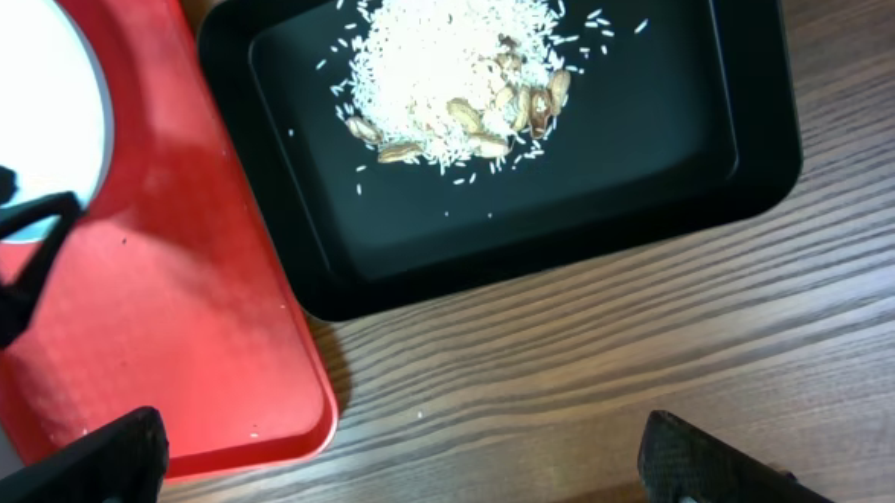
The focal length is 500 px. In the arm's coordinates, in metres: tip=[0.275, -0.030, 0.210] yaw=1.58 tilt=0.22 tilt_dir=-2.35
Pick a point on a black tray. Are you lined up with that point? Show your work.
Black tray: pixel (670, 162)
Going straight down, the gripper lands at: (459, 213)
Error right in the image ~ 0.115 m
Error up in the image ~ 0.033 m
Image right, in the arm's axes = (cos(yaw), sin(yaw)) = (cos(1.58), sin(1.58)) = (-0.009, 1.000)
Image up, in the arm's axes = (-sin(yaw), cos(yaw)) = (-1.000, -0.009)
Move = error right * image right + error up * image up = 0.115 * (-0.009, 1.000) + 0.033 * (-1.000, -0.009) = (-0.034, 0.115) m
New position = tip + move = (0.275, -0.030) + (-0.034, 0.115) = (0.241, 0.085) m
Distance to move = sqrt((-0.034)**2 + 0.115**2) = 0.120 m
Lined up (within 0.02 m)? 0.120 >= 0.02, so no
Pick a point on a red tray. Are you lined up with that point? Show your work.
Red tray: pixel (168, 331)
Going straight down, the gripper lands at: (459, 213)
Error right in the image ~ -0.212 m
Error up in the image ~ -0.098 m
Image right, in the arm's axes = (cos(yaw), sin(yaw)) = (cos(1.58), sin(1.58)) = (-0.009, 1.000)
Image up, in the arm's axes = (-sin(yaw), cos(yaw)) = (-1.000, -0.009)
Move = error right * image right + error up * image up = -0.212 * (-0.009, 1.000) + (-0.098) * (-1.000, -0.009) = (0.100, -0.211) m
New position = tip + move = (0.275, -0.030) + (0.100, -0.211) = (0.375, -0.241) m
Distance to move = sqrt(0.100**2 + (-0.211)**2) = 0.233 m
Lined up (within 0.02 m)? 0.233 >= 0.02, so no
